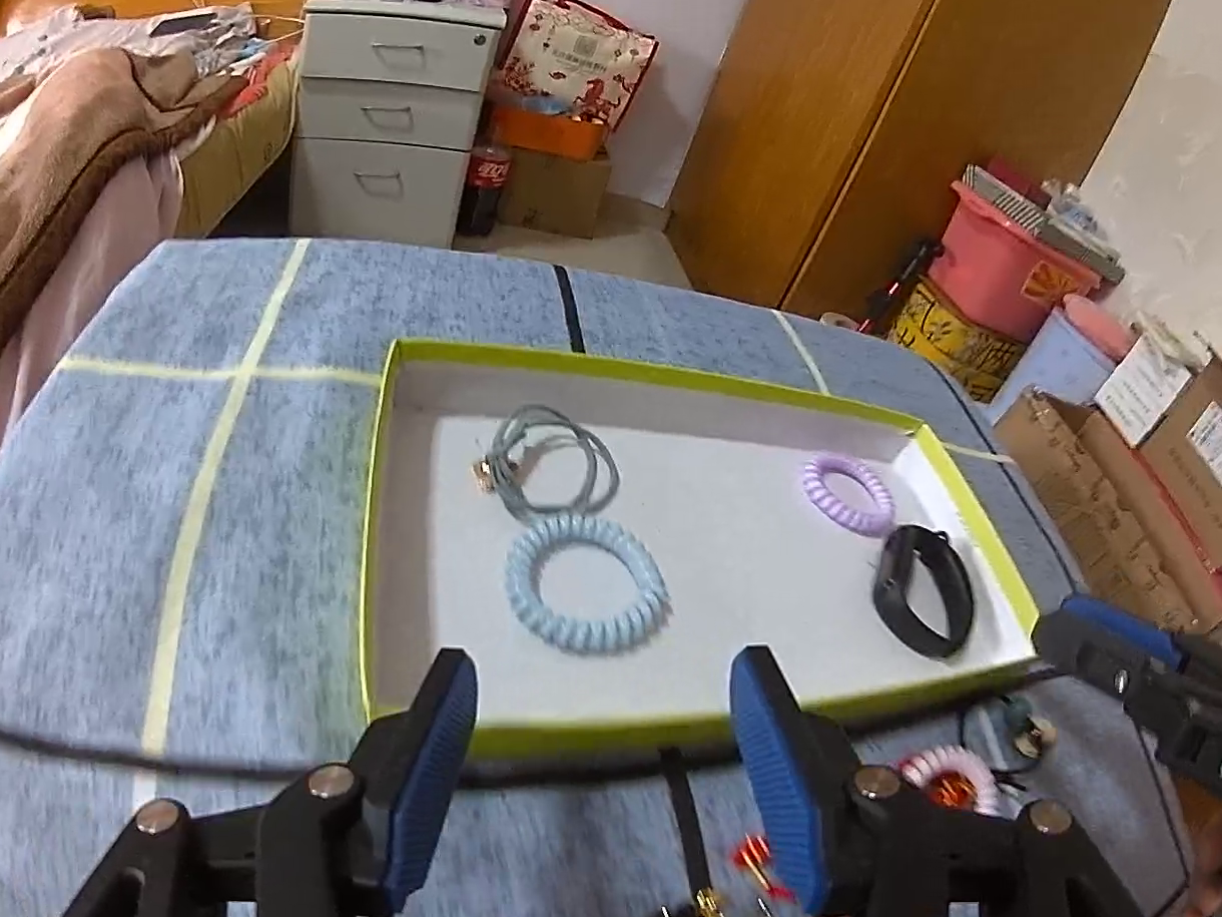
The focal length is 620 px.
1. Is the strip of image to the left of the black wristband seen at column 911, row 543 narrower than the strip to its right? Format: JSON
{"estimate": "no"}
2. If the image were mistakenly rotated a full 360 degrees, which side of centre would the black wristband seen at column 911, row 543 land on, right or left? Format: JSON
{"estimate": "right"}
